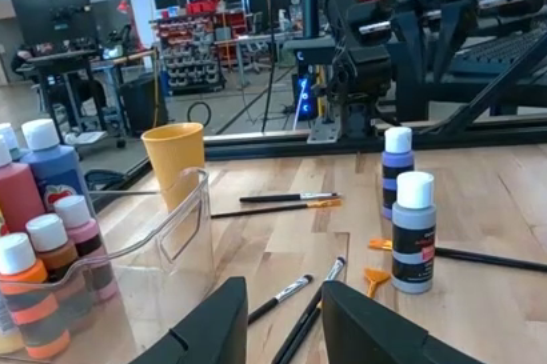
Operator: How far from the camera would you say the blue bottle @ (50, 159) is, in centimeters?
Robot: Roughly 38.1 cm from the viewpoint.
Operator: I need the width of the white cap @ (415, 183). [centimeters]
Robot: My estimate is 2.6 cm.
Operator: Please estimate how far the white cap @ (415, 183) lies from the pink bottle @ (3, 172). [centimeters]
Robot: Best guess: 33.0 cm.
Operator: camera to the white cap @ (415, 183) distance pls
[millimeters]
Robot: I'd estimate 328 mm.
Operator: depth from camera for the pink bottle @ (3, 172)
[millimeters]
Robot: 354 mm or so.
